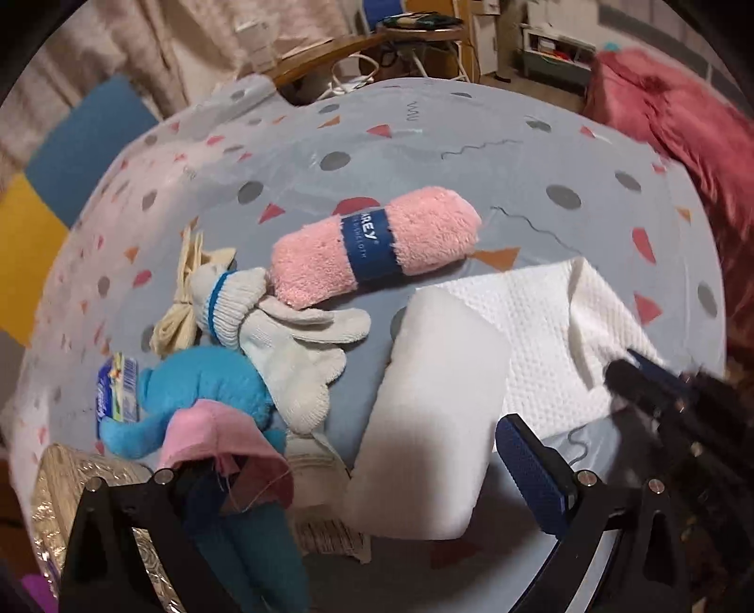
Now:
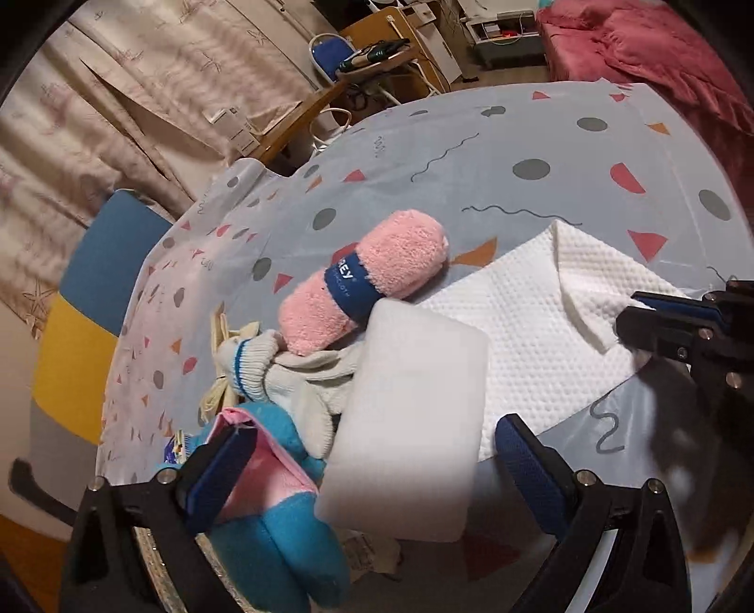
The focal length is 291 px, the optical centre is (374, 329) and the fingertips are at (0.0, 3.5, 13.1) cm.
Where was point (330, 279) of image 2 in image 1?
[349, 233]
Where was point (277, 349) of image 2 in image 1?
[264, 292]
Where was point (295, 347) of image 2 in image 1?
[285, 295]
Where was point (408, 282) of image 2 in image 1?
[430, 262]
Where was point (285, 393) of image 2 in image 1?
[262, 346]
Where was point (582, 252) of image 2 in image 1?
[597, 296]
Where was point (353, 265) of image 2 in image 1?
[379, 227]
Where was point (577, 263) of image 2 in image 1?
[589, 303]
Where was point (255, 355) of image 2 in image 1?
[239, 295]
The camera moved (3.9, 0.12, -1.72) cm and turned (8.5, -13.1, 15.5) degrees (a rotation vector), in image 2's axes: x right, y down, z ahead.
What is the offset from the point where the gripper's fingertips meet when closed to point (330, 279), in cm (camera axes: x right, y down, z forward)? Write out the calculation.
Match in image 1: (349, 233)
Lens distortion: small
Without the rotation = (349, 233) rotated by (-8.5, 13.1, -15.5) degrees = (397, 280)
Parallax in x = 397 − 330 = 67 px
Pixels from centre = 397 − 374 = 23 px
Depth = (focal length × move right − pixels from centre × move ahead) ÷ parallax = (291 × 3.9 − 23 × (-1.72)) ÷ 67 = (1134.9 − (-39.56)) ÷ 67 = 1174.46 ÷ 67 = 17.5 cm
Right of the camera = (x − centre x) × depth ÷ focal length = (330 − 374) × 17.5 ÷ 291 = -2.6 cm
Down from the camera = (y − centre y) × depth ÷ focal length = (279 − 329) × 17.5 ÷ 291 = -3.0 cm
From the fingertips = (right, down, depth) − fingertips = (-2.6, -3.0, 17.5) − (0.0, 3.5, 13.1) = (-2.6, -6.5, 4.4) cm
Between the fingers? no
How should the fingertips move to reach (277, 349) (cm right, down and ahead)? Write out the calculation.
Match in image 1: (264, 292)
Lens distortion: small
Without the rotation = (264, 292) rotated by (-8.5, 13.1, -15.5) degrees = (335, 356)
Parallax in x = 335 − 277 = 58 px
Pixels from centre = 335 − 374 = -39 px
Depth = (focal length × move right − pixels from centre × move ahead) ÷ parallax = (291 × 3.9 − (-39) × (-1.72)) ÷ 58 = (1134.9 − 67.08) ÷ 58 = 1067.82 ÷ 58 = 18.4 cm
Right of the camera ≈ -6.4 cm
Down from the camera ≈ 1.3 cm
From the fingertips = (right, down, depth) − fingertips = (-6.4, 1.3, 18.4) − (0.0, 3.5, 13.1) = (-6.4, -2.2, 5.3) cm
Between the fingers? no
